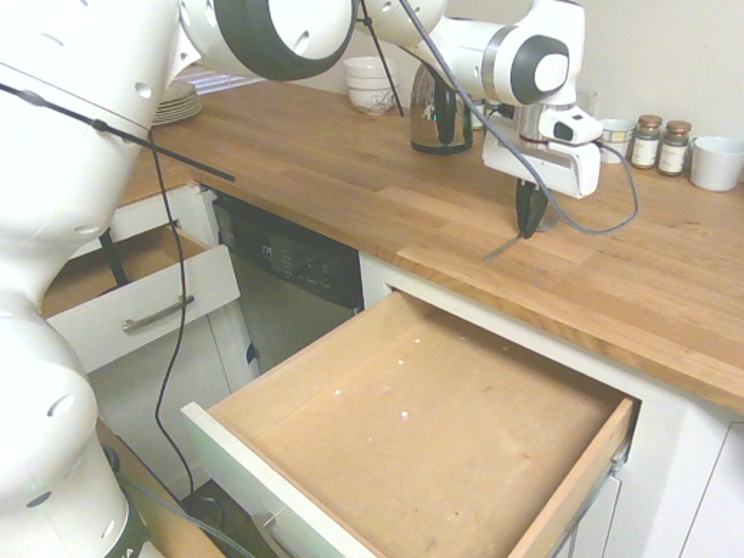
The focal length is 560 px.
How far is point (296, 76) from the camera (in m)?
0.396
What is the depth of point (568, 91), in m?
0.770
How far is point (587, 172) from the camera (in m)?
0.775
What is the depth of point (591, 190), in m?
0.797
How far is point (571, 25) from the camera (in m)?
0.721
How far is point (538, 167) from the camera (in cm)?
83.2
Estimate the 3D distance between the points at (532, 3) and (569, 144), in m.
0.188
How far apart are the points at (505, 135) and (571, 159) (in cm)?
12.4
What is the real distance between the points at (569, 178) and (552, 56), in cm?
17.7
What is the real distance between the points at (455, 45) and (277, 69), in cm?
39.8
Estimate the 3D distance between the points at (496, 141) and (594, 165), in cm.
17.0
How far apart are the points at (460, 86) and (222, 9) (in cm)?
43.4
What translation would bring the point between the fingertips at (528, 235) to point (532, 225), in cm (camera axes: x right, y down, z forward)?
0.3, -1.4, -2.6
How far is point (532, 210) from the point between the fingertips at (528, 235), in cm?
5.4
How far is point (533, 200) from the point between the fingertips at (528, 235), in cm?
7.0
